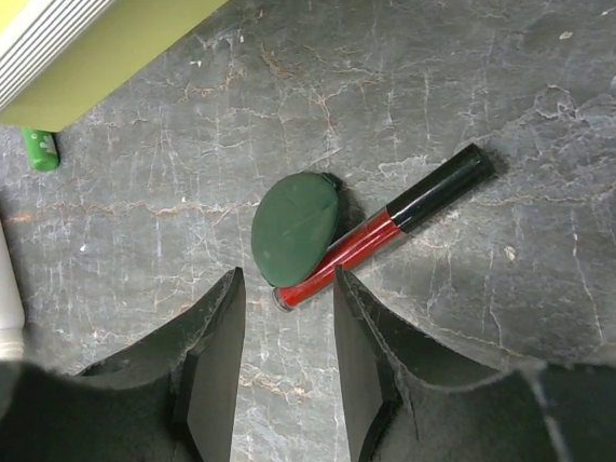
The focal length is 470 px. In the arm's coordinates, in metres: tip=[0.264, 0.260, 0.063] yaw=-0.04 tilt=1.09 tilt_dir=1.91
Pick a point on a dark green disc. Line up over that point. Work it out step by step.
Dark green disc: pixel (293, 225)
Going straight down, the gripper lands at: (364, 276)
Error right in the image ≈ -0.027 m
Error up in the image ≈ 0.022 m
Image right, in the arm's axes = (cos(yaw), sin(yaw)) = (cos(-0.04), sin(-0.04)) = (0.999, -0.040)
Image up, in the arm's axes = (-sin(yaw), cos(yaw)) = (0.040, 0.999)
Move = error right · image right + error up · image up = -0.027 · (0.999, -0.040) + 0.022 · (0.040, 0.999) = (-0.026, 0.023) m
New position = tip + move = (0.264, 0.260) + (-0.026, 0.023) = (0.238, 0.283) m
Length of the move = √((-0.026)² + 0.023²) = 0.035 m
Lined up before the move (within 0.02 m)? 0.035 ≥ 0.02, so no
